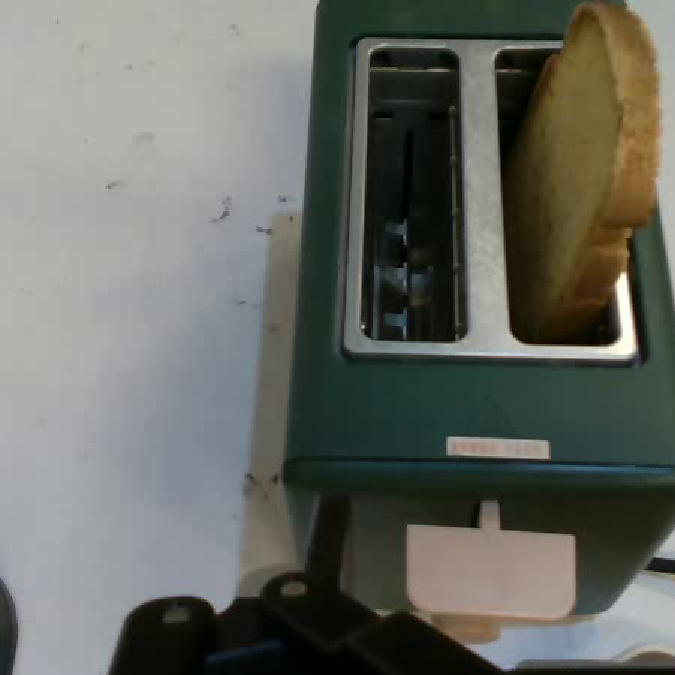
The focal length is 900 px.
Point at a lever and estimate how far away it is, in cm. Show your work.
Position in the image: (488, 572)
Opposite edges: (406, 562), (575, 562)
Size in pixels = 575 − 406 = 169 px
True size ≈ 5.0 cm
Depth = focal length × true size / size in pixels = 900 × 5.0 / 169 = 26.6 cm
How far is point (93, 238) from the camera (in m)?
0.523
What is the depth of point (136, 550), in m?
0.427
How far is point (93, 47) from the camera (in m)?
0.606
